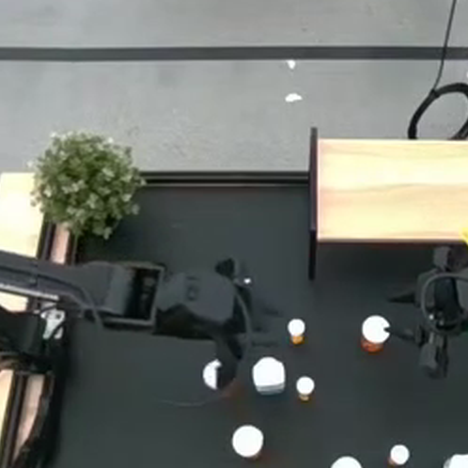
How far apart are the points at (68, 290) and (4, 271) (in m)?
0.071
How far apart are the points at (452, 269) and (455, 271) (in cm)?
1.3
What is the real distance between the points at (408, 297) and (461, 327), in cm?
10.1
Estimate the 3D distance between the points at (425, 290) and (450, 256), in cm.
9.8
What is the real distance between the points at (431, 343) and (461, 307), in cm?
6.1
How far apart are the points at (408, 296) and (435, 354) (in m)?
0.117
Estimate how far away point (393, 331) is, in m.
0.854
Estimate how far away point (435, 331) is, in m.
0.821
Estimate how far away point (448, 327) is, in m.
0.809
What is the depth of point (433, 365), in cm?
77.3
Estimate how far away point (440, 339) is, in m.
0.809
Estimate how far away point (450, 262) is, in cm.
83.7
